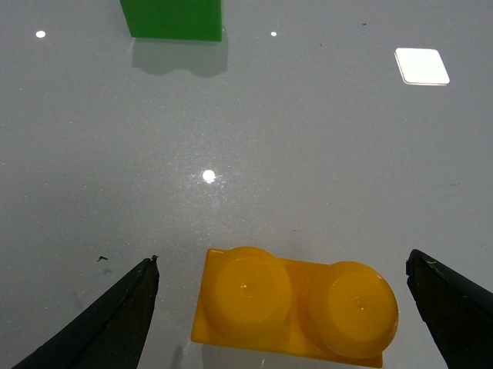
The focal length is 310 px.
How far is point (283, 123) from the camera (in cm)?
19.1
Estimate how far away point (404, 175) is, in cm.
17.9
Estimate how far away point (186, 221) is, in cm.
15.9
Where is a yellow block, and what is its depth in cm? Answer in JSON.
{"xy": [297, 303], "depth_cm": 9.2}
